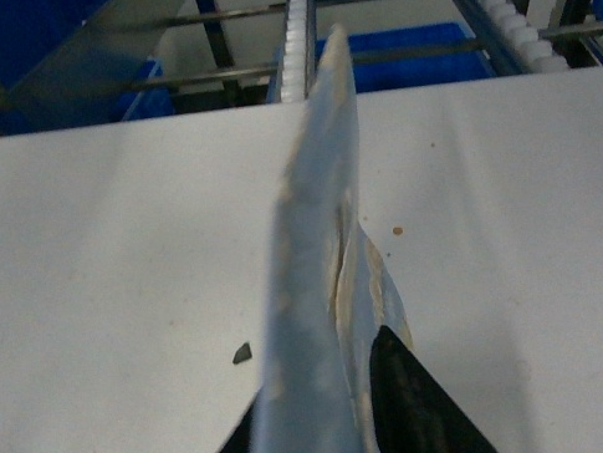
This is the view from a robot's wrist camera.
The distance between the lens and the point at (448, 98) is thirty-one centimetres.
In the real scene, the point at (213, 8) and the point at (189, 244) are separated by eighty-five centimetres, point to point.
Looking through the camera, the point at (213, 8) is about ninety-nine centimetres away.
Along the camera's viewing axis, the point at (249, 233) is twenty-seven centimetres out.
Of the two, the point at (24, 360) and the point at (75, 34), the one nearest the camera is the point at (24, 360).
